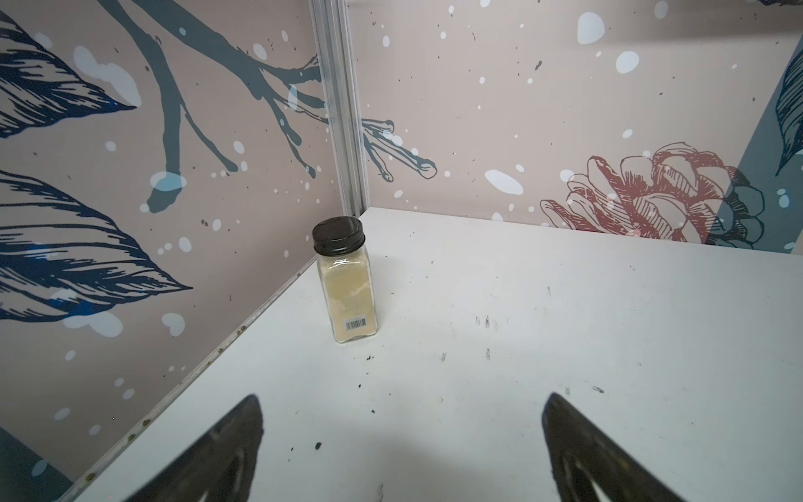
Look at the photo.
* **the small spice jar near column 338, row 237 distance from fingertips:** 152 mm
